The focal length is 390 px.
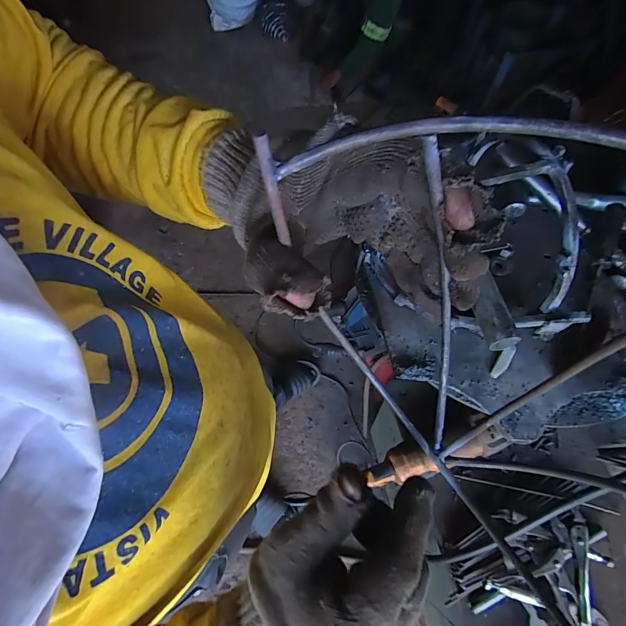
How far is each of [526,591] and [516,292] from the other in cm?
44.7

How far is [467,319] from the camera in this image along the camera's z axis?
0.434 metres

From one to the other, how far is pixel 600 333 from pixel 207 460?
43.4cm

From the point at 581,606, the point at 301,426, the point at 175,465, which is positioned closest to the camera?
the point at 175,465

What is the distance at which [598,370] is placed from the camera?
0.415 meters

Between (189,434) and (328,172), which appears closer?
(328,172)

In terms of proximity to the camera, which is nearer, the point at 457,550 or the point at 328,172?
the point at 328,172

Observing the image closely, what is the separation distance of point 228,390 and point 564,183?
371 millimetres

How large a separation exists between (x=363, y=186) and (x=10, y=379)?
0.514ft

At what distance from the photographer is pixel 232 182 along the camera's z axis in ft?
0.733

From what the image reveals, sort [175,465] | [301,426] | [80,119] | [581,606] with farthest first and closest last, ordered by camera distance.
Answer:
[301,426] > [581,606] > [80,119] > [175,465]

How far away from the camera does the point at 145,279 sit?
247 mm

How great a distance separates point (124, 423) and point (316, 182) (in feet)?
0.519

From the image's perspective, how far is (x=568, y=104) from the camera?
61.4 centimetres

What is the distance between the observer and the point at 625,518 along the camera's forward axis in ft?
2.068

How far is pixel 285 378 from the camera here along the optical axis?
123.6cm

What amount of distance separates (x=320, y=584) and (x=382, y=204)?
208 mm

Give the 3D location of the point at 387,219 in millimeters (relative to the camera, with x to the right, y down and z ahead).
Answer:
(41, -52, 214)

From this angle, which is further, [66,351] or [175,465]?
[175,465]

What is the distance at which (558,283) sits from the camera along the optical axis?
395 millimetres

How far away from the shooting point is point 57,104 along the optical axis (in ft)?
0.818

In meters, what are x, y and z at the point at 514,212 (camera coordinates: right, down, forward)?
(0.260, -0.130, 0.500)

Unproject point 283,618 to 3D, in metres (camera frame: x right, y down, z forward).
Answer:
(-0.016, 0.163, 0.207)
